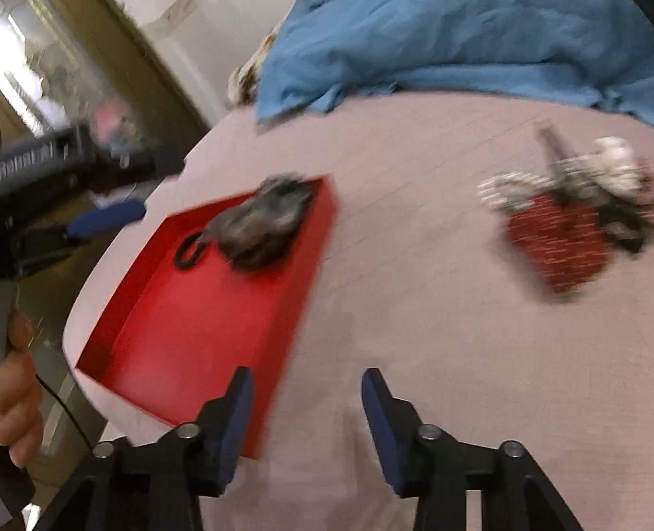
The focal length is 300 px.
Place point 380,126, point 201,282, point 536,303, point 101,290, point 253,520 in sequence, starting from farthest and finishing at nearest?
point 101,290
point 380,126
point 201,282
point 536,303
point 253,520

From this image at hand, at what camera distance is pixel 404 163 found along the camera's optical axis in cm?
29.7

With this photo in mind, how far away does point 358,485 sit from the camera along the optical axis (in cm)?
11.9

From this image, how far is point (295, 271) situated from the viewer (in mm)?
200

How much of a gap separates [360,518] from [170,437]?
0.108m

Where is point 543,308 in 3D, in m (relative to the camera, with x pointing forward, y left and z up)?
(0.145, -0.135, -0.022)

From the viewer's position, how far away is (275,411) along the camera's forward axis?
164mm

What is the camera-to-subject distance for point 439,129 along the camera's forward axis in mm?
323

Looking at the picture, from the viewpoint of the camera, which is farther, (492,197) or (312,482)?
(492,197)

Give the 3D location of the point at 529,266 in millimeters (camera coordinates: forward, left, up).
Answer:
(167, -139, 3)

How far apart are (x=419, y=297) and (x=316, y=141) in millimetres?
320

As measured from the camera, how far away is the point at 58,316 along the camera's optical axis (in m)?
0.666

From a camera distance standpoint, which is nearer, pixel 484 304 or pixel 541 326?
pixel 541 326

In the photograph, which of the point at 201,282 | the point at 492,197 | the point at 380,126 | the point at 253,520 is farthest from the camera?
the point at 380,126

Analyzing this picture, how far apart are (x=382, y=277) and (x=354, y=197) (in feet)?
0.358

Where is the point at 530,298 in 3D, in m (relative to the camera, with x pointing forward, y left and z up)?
(0.153, -0.129, -0.017)

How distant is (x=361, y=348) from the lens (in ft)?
0.573

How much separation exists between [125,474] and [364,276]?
189 mm

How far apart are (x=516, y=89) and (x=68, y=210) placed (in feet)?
3.915

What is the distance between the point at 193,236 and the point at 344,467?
30.3 centimetres

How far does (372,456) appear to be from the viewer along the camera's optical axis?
127mm

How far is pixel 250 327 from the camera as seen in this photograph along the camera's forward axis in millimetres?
215

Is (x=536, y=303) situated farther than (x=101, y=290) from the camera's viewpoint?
No
